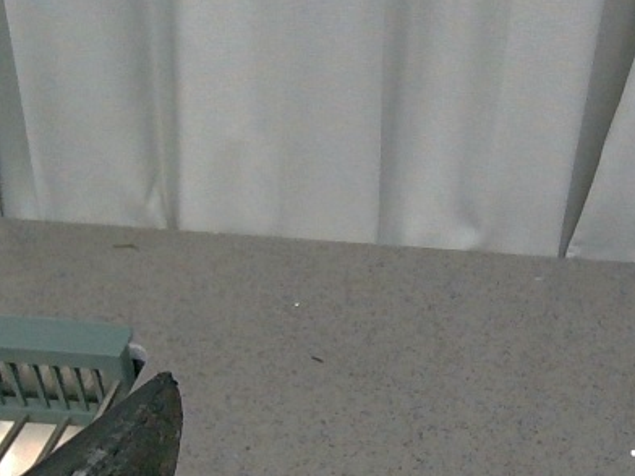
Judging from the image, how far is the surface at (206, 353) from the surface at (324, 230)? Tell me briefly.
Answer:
approx 20.0 cm
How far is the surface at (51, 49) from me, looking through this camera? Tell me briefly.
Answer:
Roughly 60.0 cm.
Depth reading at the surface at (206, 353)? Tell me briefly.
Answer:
About 52.1 cm.
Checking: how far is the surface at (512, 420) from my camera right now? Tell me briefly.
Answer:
45.2 cm.
